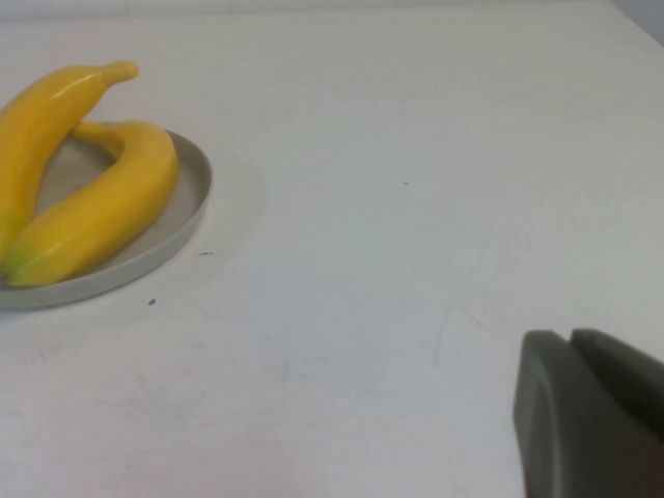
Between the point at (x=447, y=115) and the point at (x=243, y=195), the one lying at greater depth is the point at (x=447, y=115).
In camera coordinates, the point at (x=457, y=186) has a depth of 43.0 cm.
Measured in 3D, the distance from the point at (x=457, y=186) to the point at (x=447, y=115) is 10.8 cm.
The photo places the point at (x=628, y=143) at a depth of 47.1 cm.
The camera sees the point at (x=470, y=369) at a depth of 30.3 cm.
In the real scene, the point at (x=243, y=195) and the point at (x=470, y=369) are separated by 20.2 cm, point to point.
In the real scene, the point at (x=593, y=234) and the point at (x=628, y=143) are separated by 12.7 cm, point to point.
